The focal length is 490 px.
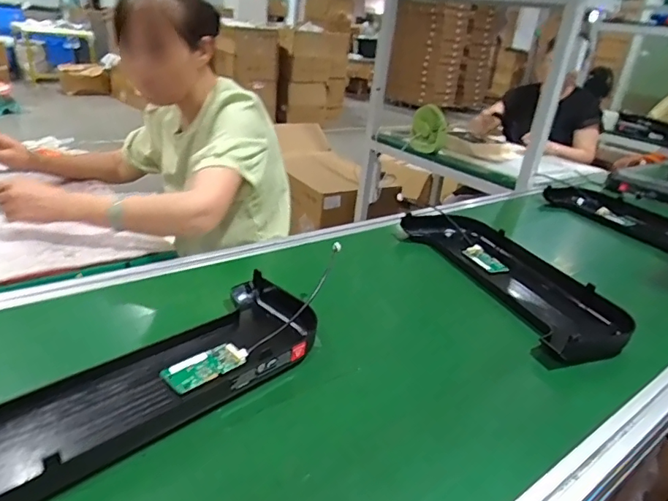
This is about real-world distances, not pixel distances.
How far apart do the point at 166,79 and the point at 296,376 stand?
660 millimetres

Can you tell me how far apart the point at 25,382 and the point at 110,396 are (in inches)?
9.08

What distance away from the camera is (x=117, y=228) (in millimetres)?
886

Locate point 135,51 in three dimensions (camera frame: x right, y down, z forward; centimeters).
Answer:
(-37.9, -38.1, 94.4)

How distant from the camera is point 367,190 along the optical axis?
7.543 feet

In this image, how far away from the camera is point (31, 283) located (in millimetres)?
774

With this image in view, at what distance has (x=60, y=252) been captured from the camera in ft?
2.73

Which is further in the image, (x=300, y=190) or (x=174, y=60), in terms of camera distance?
(x=300, y=190)

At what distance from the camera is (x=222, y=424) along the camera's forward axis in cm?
54.5

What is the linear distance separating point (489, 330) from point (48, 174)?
0.98m

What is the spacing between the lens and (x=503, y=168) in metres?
1.84

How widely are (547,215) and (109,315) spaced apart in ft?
3.97

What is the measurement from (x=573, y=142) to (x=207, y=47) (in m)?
1.78

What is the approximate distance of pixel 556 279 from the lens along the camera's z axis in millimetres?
927

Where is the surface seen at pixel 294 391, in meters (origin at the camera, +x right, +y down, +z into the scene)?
(-0.049, 0.173, 0.607)

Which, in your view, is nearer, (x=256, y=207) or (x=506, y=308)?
(x=506, y=308)

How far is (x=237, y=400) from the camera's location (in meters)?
0.58

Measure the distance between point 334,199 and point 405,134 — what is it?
48.7 cm

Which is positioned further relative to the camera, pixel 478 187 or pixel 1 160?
pixel 478 187

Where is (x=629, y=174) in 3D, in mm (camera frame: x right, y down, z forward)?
(1034, -265, 1728)

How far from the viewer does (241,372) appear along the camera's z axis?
0.58 meters

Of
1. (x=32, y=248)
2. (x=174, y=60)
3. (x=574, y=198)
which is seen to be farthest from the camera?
(x=574, y=198)

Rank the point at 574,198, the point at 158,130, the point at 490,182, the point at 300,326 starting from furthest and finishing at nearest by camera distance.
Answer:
the point at 490,182 → the point at 574,198 → the point at 158,130 → the point at 300,326
